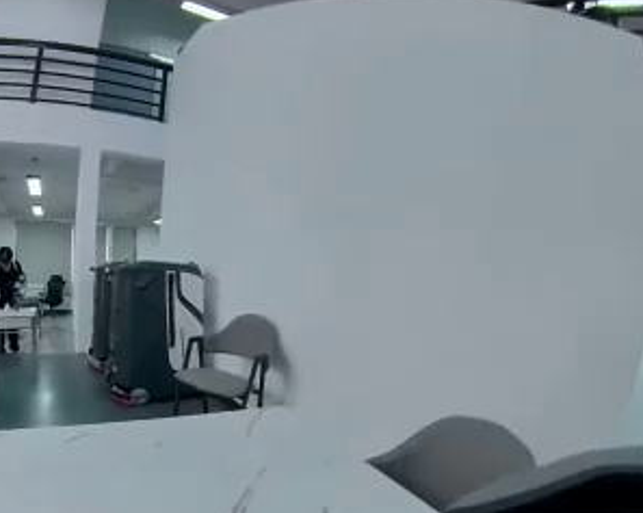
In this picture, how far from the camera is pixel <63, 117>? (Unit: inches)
113.3 inches
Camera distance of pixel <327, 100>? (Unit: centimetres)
192.6 centimetres
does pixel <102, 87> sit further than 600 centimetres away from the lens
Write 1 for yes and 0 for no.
0
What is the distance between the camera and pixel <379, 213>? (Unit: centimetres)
162.7 centimetres
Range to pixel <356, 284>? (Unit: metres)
1.654 metres
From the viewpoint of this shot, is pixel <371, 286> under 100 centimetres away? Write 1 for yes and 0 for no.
0
